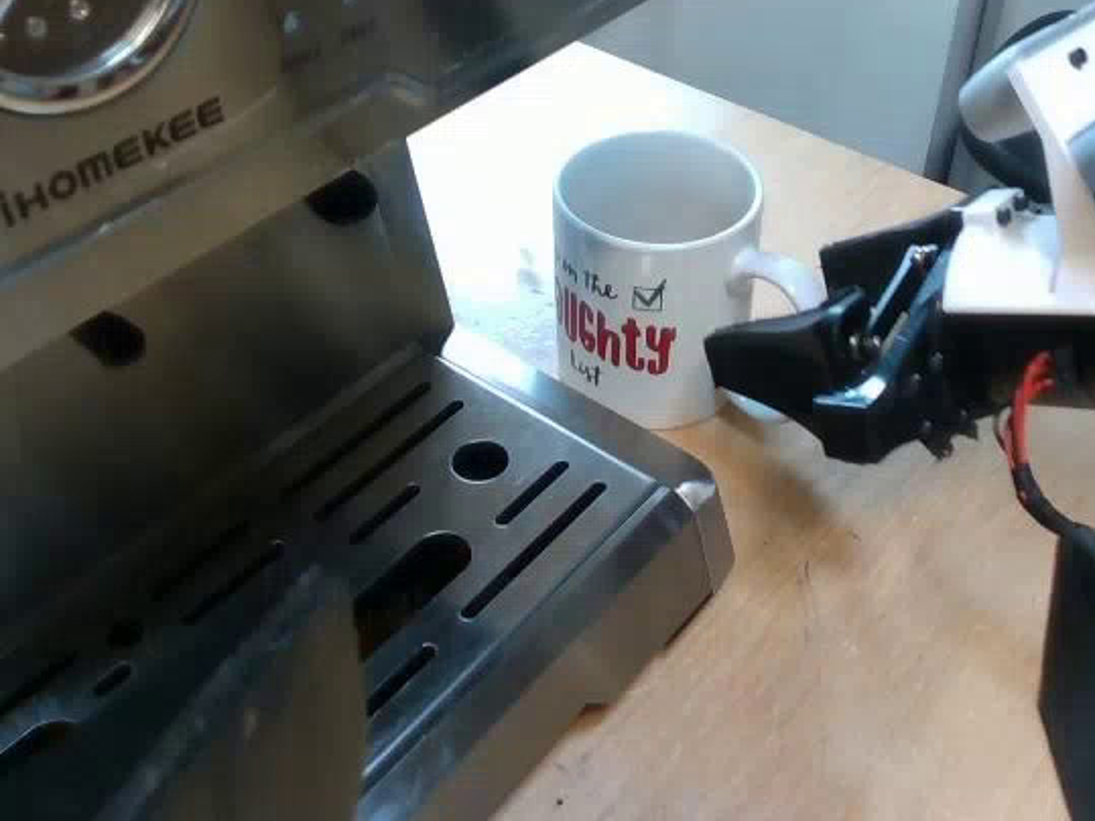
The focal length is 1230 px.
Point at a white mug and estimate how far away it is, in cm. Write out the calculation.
Position in the image: (657, 210)
Endpoints: (689, 135), (689, 423)
Apparent span = 423 - 135 = 288 px
Actual span ≈ 11.7 cm
Distance from the camera = focal length * actual span / apparent span = 1230 * 11.7 / 288 = 50.0 cm
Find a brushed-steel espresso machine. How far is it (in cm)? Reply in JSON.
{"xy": [273, 476], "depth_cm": 39.8}
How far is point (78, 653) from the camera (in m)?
0.35
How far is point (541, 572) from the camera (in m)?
0.37
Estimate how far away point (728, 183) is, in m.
0.49
